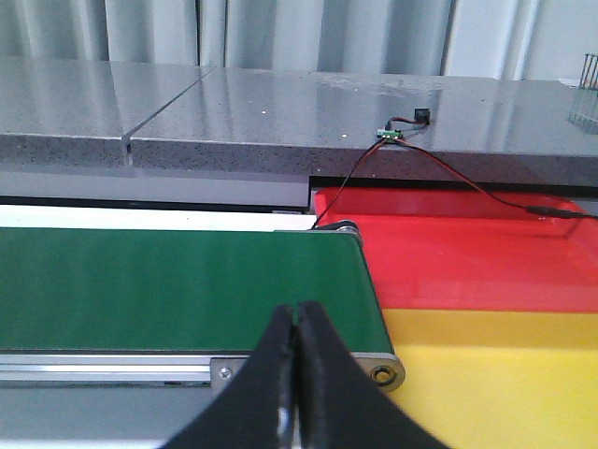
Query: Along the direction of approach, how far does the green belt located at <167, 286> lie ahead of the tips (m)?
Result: 0.189
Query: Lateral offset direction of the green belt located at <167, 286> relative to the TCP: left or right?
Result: left
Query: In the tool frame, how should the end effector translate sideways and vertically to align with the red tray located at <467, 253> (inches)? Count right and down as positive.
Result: 7.3, 6.0
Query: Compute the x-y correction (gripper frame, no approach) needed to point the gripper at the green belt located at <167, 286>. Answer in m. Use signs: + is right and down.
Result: -0.095, 0.092
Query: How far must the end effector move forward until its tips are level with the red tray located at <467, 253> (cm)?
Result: 37.2
